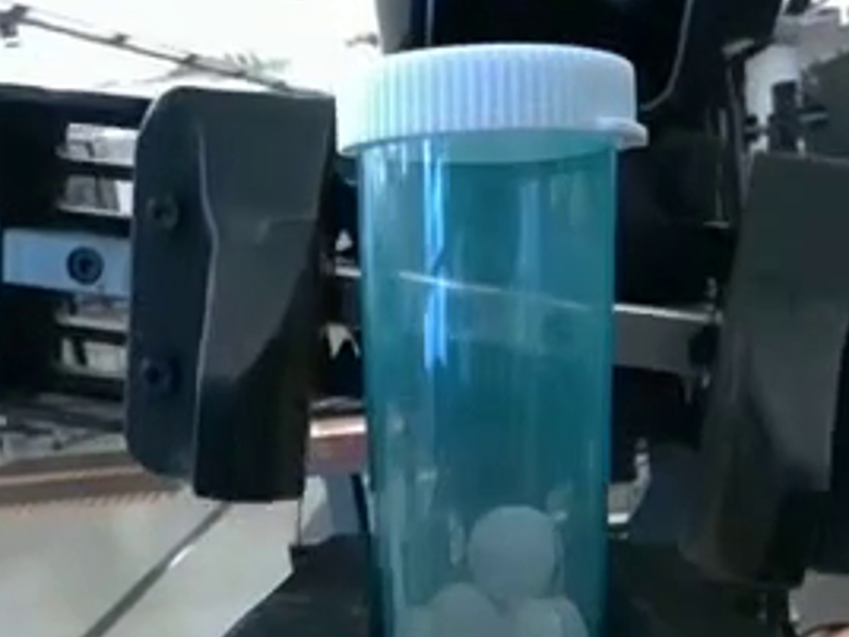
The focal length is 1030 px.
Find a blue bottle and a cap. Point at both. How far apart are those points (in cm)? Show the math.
Blue bottle: at (486, 131), depth ~ 8.3 cm
Cap: at (438, 90), depth ~ 8.3 cm
Difference across the image ~ 0.5 cm
Depth difference = 8.3 - 8.3 = 0.0 cm
Total distance = sqrt(difference across the image**2 + depth difference**2) = sqrt(0.5**2 + 0.0**2) = 0.5 cm
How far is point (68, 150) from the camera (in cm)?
18.3
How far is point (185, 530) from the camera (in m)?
3.95
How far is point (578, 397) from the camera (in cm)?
8.9
